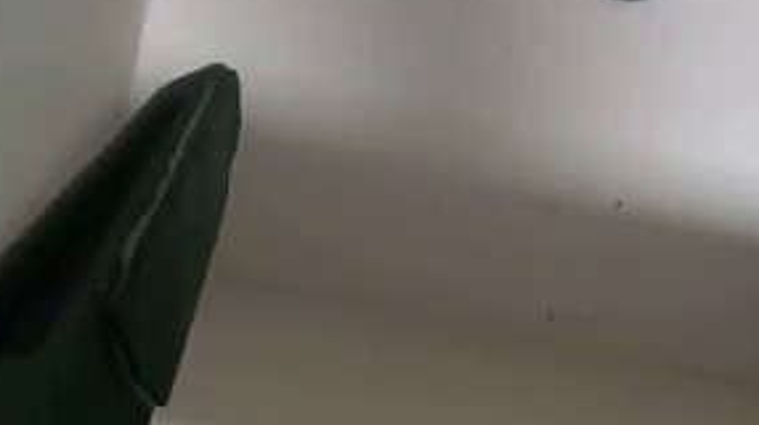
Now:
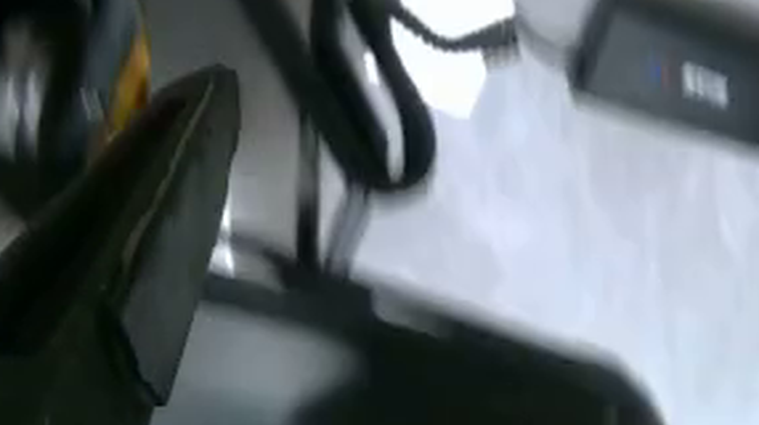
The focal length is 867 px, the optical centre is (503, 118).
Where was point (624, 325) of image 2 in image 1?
out of view
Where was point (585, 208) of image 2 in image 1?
out of view
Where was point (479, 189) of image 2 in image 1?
out of view
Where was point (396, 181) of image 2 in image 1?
out of view
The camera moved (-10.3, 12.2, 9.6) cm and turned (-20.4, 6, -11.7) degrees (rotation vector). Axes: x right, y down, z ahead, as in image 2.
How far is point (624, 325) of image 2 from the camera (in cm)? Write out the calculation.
Same point in image 1: out of view, so can't triangulate
Depth ≈ 97.3 cm
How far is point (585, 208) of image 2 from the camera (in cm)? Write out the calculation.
Same point in image 1: out of view, so can't triangulate
Depth ≈ 89.2 cm
